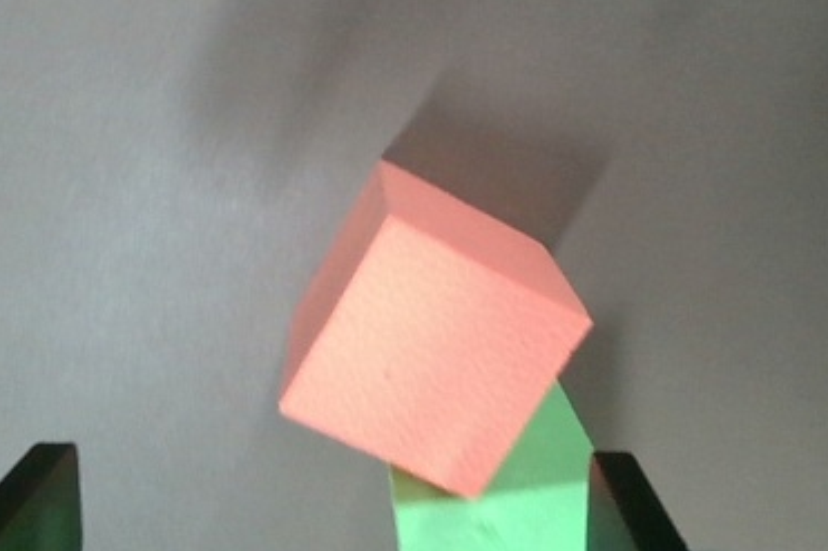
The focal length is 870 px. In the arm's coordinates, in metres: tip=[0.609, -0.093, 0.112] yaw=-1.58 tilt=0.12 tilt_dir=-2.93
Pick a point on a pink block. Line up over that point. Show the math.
Pink block: pixel (438, 322)
Spot straight below the gripper: (341, 369)
Error right in the picture ≈ 0.025 m
Error up in the picture ≈ 0.011 m
Picture right, in the arm's axes = (cos(yaw), sin(yaw)) = (cos(-1.58), sin(-1.58)) = (-0.009, -1.000)
Picture up, in the arm's axes = (-sin(yaw), cos(yaw)) = (1.000, -0.009)
Move = error right × picture right + error up × picture up = 0.025 × (-0.009, -1.000) + 0.011 × (1.000, -0.009) = (0.011, -0.025) m
New position = tip + move = (0.609, -0.093) + (0.011, -0.025) = (0.620, -0.118) m
Distance to move = √(0.011² + (-0.025)²) = 0.027 m
Lined up before moving (within 0.02 m)? 0.027 ≥ 0.02, so no
